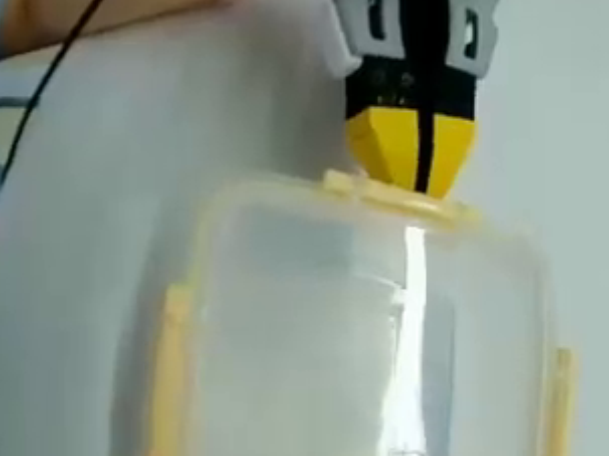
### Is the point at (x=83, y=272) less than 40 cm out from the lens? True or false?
True.

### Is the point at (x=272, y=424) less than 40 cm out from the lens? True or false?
True.

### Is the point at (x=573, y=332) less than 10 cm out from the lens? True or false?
False.

